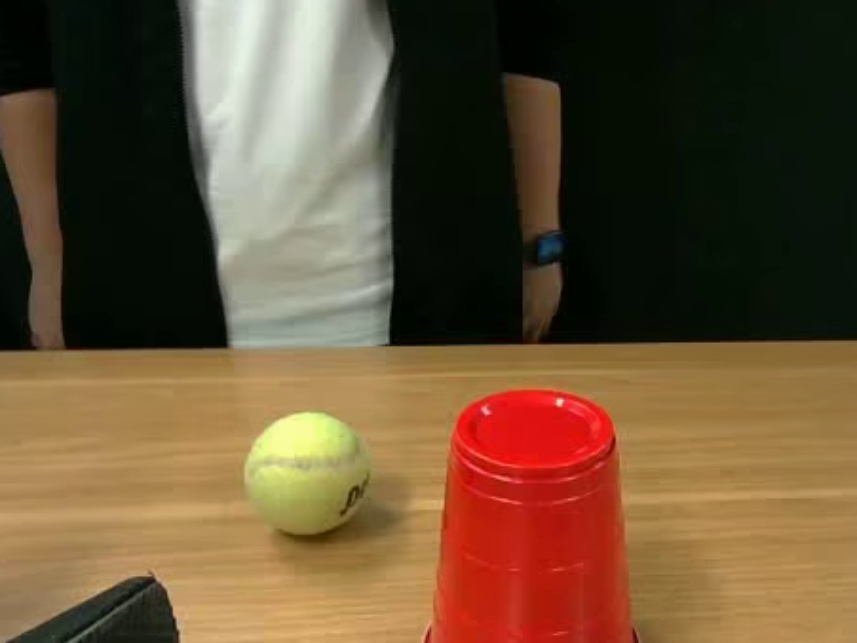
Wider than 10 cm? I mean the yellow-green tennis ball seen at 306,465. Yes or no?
No.
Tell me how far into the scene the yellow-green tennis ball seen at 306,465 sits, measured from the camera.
Approx. 14.5 in.
